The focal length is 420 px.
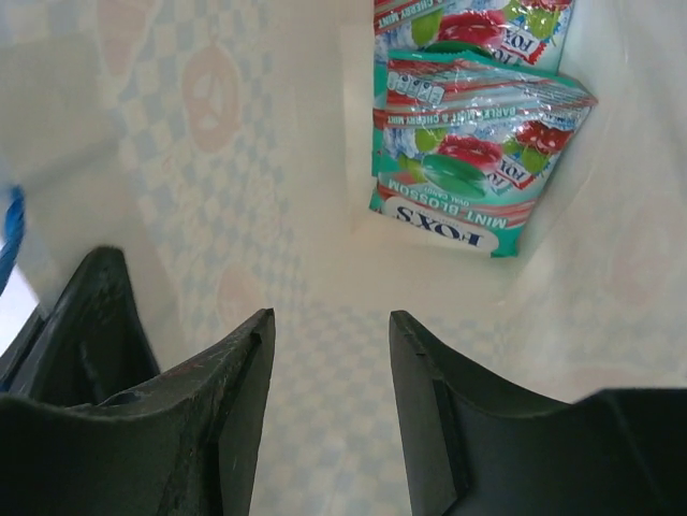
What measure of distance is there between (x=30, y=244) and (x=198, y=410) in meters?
0.10

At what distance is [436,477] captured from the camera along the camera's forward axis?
84mm

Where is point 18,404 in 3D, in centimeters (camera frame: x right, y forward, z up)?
(-2.7, 3.5, -1.2)

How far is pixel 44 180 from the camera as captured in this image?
135mm

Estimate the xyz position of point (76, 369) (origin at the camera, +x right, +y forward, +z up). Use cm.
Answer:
(-9.2, 14.3, -3.7)

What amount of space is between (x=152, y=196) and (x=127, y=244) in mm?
24

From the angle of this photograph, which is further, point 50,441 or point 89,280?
point 89,280

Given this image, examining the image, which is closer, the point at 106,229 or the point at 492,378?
the point at 492,378

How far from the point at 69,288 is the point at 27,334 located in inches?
0.74

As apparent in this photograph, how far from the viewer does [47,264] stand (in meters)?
0.14

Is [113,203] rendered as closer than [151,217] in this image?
Yes

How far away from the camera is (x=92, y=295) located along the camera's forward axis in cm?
14.9

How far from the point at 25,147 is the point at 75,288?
0.05m

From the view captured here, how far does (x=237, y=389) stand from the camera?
3.70 inches

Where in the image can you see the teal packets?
(472, 140)

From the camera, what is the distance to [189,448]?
0.06 metres

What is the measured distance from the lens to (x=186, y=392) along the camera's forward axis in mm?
78

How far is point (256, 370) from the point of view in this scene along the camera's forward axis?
0.378 feet
